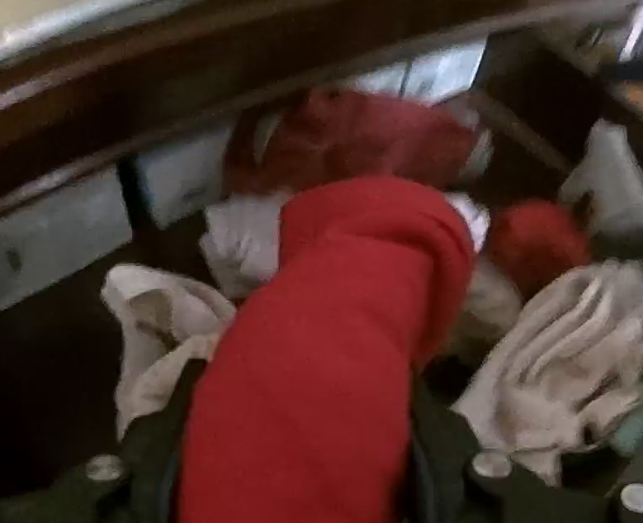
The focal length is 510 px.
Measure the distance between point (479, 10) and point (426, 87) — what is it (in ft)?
0.357

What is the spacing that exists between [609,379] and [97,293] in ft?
0.807

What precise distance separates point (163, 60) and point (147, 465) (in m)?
0.124

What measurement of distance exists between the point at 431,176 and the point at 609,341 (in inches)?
5.73

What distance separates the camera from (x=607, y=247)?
7.50 inches

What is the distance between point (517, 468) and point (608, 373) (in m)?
0.124

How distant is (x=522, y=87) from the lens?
14.03 inches

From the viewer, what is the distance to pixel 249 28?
0.159 metres

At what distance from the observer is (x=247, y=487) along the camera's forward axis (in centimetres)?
7.3

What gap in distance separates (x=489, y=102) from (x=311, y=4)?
263 mm

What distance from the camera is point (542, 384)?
0.181 meters

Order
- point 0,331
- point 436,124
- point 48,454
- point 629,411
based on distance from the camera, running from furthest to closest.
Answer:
1. point 436,124
2. point 0,331
3. point 48,454
4. point 629,411

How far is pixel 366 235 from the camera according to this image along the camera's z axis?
126 mm

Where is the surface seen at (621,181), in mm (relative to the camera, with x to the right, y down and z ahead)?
(183, -47, 265)

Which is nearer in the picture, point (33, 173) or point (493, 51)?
point (33, 173)

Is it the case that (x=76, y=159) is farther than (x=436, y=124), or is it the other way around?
(x=436, y=124)

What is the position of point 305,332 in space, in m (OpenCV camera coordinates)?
(-0.003, 0.014, 0.097)

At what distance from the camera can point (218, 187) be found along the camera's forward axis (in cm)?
28.4

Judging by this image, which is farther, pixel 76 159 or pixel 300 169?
pixel 300 169

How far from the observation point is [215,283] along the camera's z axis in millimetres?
260

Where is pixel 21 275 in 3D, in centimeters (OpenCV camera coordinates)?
(-15.5, 0.9, 22.8)

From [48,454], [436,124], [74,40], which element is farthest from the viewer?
[436,124]

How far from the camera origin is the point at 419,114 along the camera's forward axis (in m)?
0.275
